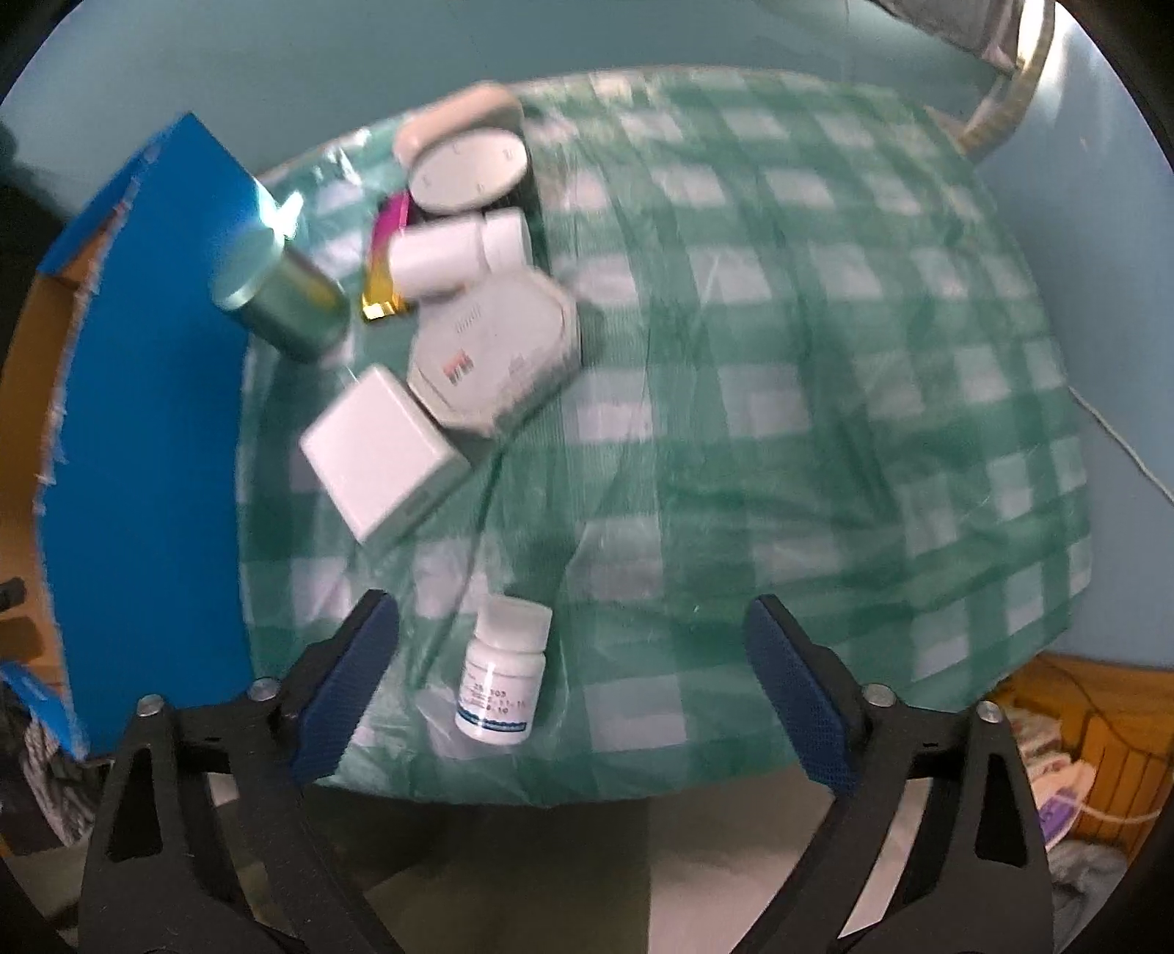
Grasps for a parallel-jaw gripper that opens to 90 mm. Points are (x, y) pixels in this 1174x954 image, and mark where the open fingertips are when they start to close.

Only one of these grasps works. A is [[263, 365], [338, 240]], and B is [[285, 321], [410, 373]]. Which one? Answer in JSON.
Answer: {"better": "A", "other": "finger_hits_object"}

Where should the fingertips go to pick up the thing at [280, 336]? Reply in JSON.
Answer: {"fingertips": [[239, 352], [326, 239]]}

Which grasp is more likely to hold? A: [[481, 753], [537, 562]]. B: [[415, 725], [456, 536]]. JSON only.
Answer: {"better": "A", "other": "misses"}

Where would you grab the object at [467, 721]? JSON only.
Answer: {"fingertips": [[446, 650], [575, 678]]}

